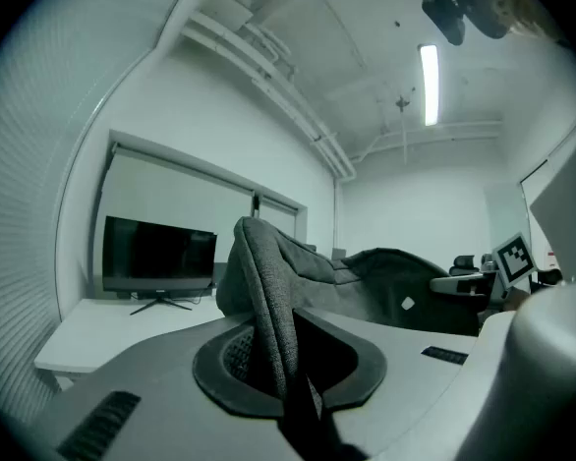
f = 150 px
How far away from the viewer does the surface at (x=272, y=150) sit? No need to be exact. -> 158 cm.
Determine the distance from the surface at (x=272, y=150) to the surface at (x=184, y=239). No need to be exact. -> 136 cm.
How far from the camera would you say the surface at (x=211, y=299) is? No need to be exact. -> 90 cm.
What is the distance between the camera and the surface at (x=209, y=142)? No need to be exact. -> 101 cm.
Need the closer of the surface at (x=332, y=208) and the surface at (x=184, y=239) to the camera. -> The surface at (x=184, y=239).
